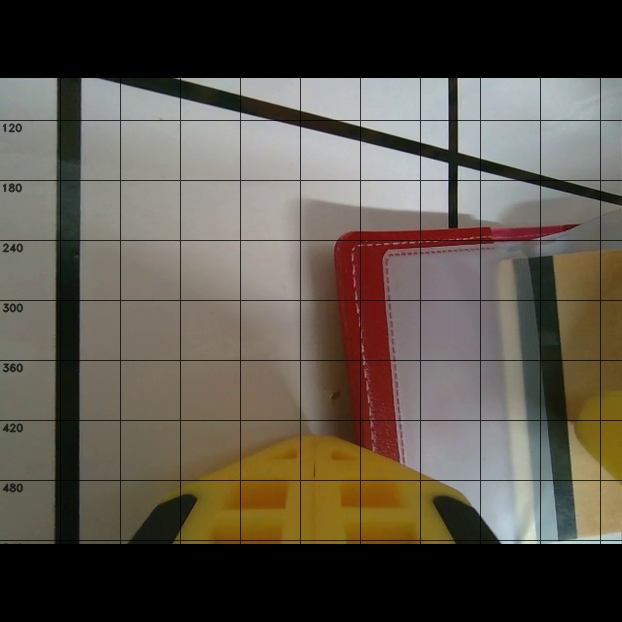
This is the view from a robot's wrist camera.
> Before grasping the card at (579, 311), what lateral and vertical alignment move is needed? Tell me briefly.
It needs 0.076 m to the right and 0.024 m up.
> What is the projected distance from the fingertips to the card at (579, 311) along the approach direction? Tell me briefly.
0.030 m or so.
